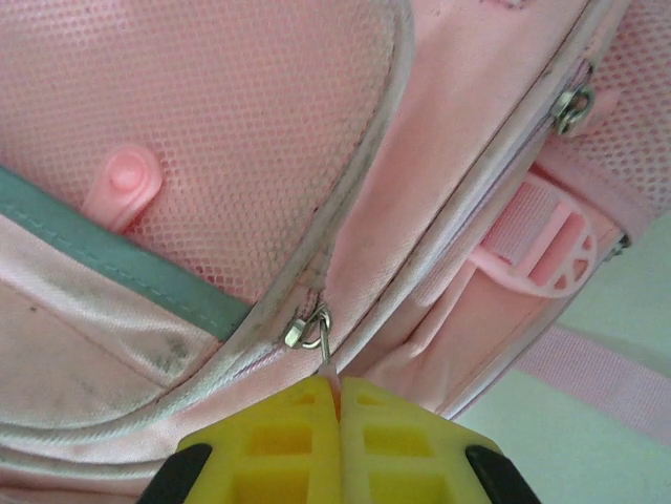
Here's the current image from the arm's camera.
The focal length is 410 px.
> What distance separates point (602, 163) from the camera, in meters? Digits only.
0.119
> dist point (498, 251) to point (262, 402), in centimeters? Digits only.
7.3
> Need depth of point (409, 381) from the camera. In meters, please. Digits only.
0.120
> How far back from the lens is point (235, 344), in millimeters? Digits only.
92
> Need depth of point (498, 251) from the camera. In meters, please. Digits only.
0.111
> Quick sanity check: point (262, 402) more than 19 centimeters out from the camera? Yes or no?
No.
